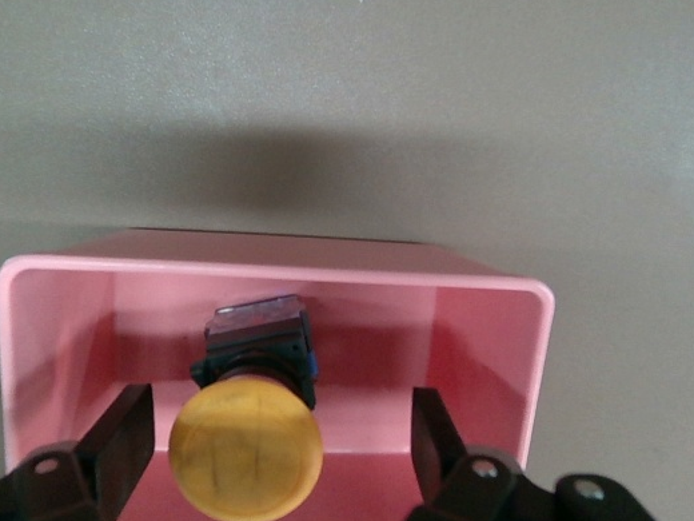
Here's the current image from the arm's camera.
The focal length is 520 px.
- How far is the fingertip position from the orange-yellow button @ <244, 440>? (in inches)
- Around 1.5 in
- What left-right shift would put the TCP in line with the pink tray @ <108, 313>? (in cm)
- Left 6.8 cm
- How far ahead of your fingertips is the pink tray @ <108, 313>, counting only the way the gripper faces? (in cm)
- Around 3.1 cm
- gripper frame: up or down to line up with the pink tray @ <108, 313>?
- Up
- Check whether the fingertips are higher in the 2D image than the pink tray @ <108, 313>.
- No
